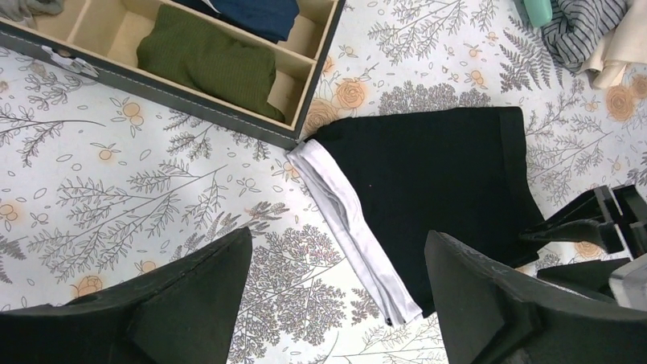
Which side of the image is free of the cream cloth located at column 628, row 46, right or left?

left

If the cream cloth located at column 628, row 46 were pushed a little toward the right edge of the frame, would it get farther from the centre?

yes

